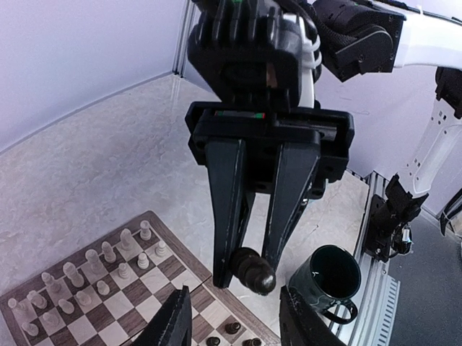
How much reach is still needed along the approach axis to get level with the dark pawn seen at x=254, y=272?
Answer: 0.5 cm
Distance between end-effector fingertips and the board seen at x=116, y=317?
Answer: 25.8 cm
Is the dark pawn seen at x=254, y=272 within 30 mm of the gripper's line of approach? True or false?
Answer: true
